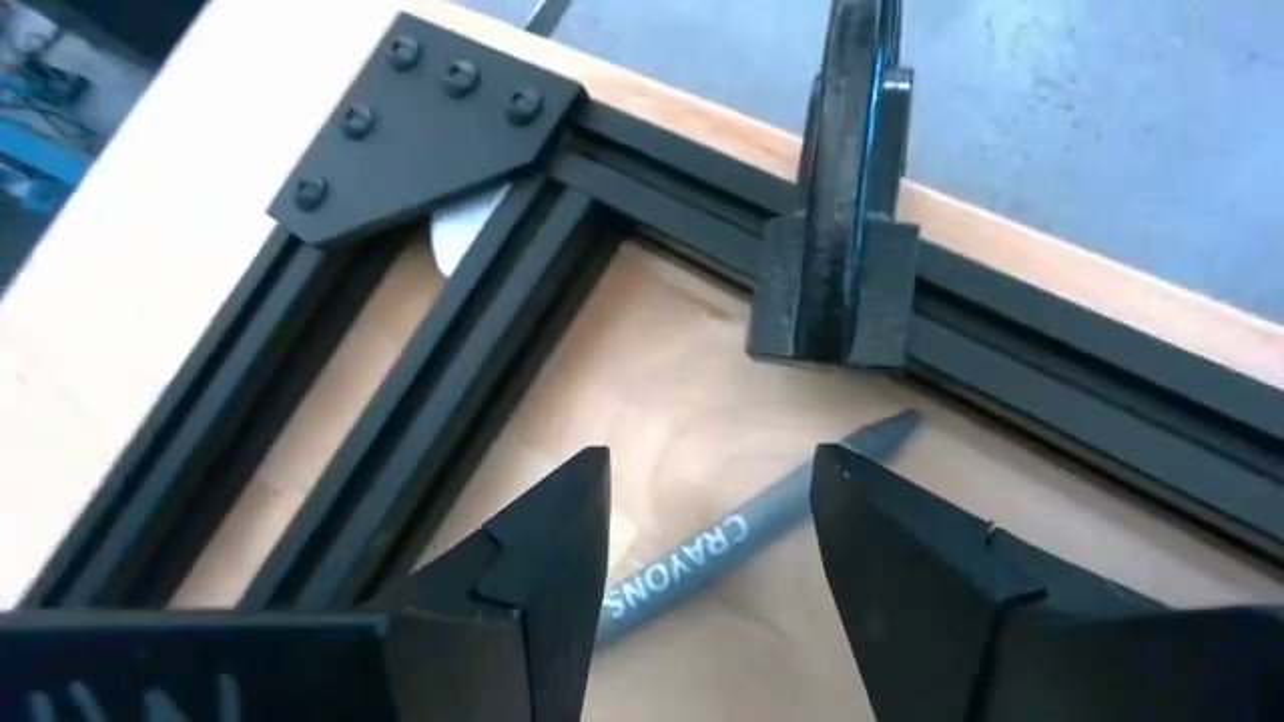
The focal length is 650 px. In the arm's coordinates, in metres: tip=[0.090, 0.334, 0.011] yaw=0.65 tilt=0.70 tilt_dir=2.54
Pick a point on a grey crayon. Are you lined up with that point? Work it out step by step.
Grey crayon: pixel (725, 546)
Spot straight below the gripper: (726, 495)
Offset right in the picture ≈ -0.001 m
Offset up in the picture ≈ -0.009 m
Picture right, in the arm's axes = (cos(yaw), sin(yaw)) = (cos(0.65), sin(0.65)) = (0.796, 0.605)
Picture up, in the arm's axes = (-sin(yaw), cos(yaw)) = (-0.605, 0.796)
Move = offset right · picture right + offset up · picture up = -0.001 · (0.796, 0.605) + (-0.009) · (-0.605, 0.796) = (0.005, -0.008) m
New position = tip + move = (0.090, 0.334) + (0.005, -0.008) = (0.095, 0.326) m
Distance to move = √(0.005² + (-0.008)²) = 0.009 m
Lined up (within 0.02 m)? 0.009 < 0.02, so yes
